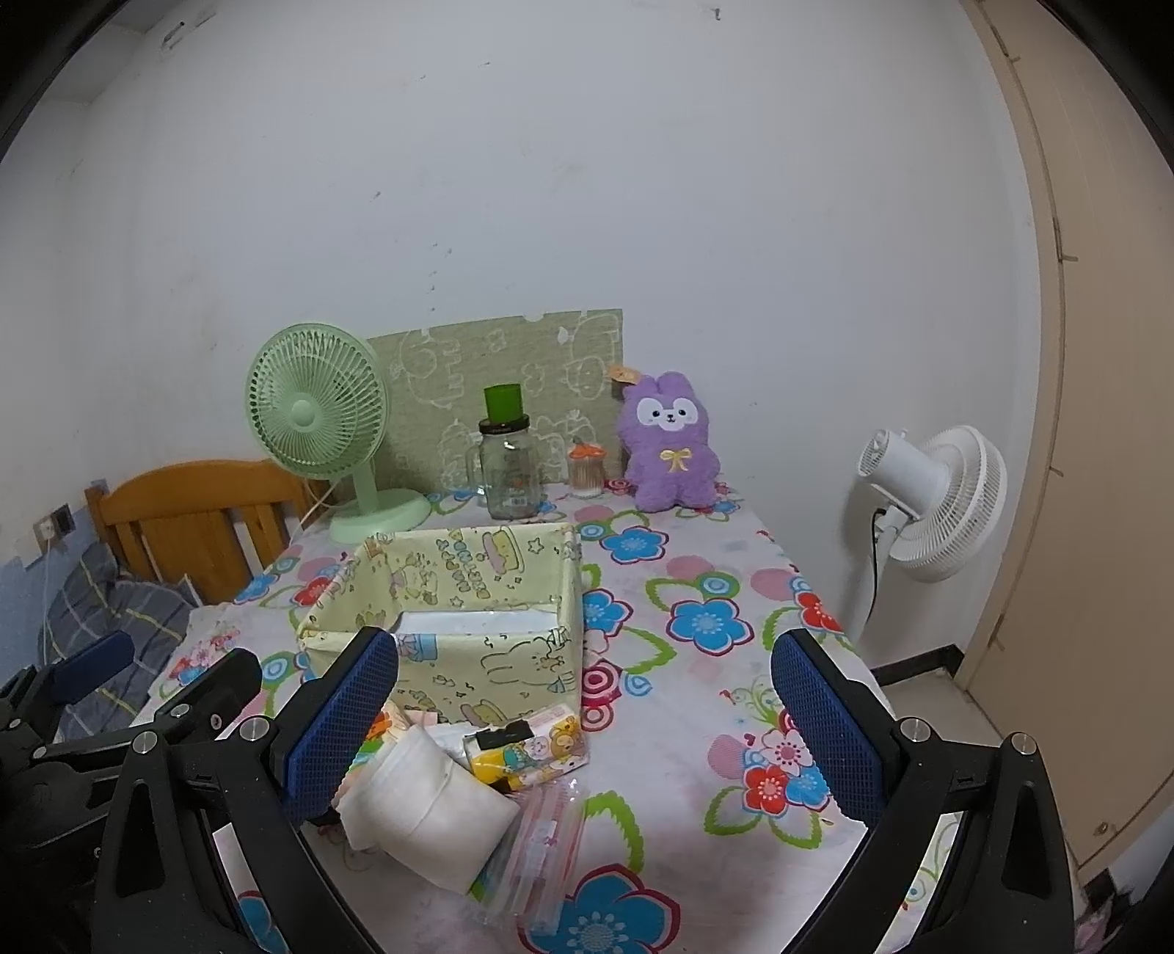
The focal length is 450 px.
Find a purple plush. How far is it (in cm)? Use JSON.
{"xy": [662, 428], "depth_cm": 63.1}
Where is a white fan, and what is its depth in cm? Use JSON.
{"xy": [947, 485], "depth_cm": 56.9}
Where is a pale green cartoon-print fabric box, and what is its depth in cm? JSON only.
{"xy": [519, 571], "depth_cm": 40.7}
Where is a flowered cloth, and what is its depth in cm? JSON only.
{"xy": [715, 836], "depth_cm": 20.7}
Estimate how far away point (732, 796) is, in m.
0.233
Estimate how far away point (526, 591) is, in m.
0.413
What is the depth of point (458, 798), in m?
0.205
